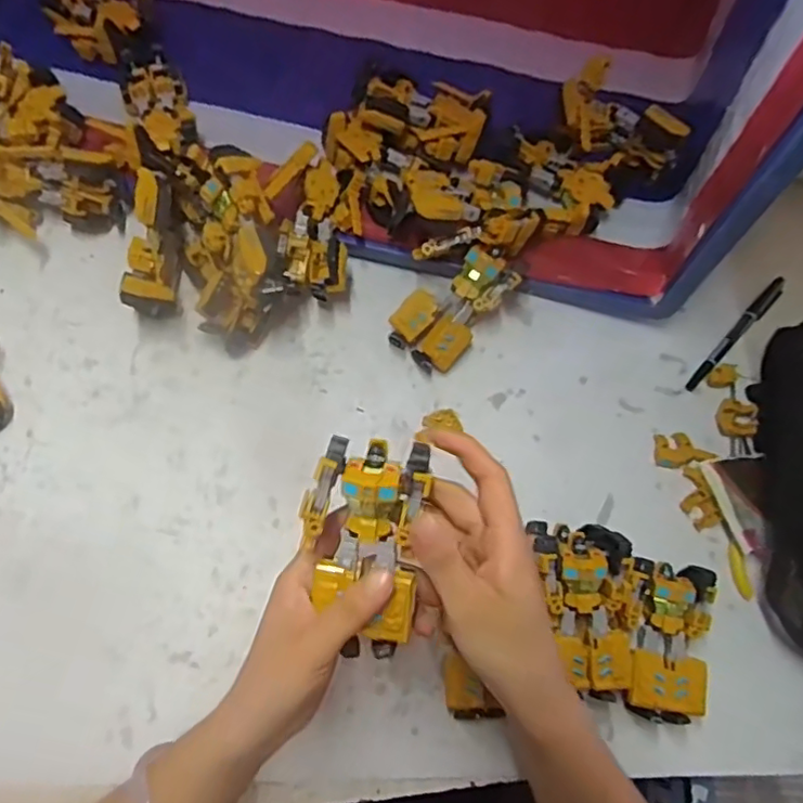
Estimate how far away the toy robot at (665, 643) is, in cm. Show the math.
Opposite edges: (690, 566), (675, 723)
Actual size: about 11.2 cm
Size in pixels = sqrt((690 - 675)^2 + (723 - 566)^2) = 158 px
Focal length: about 620 px
Distance = focal length * actual size / size in pixels = 620 * 11.2 / 158 = 43.9 cm
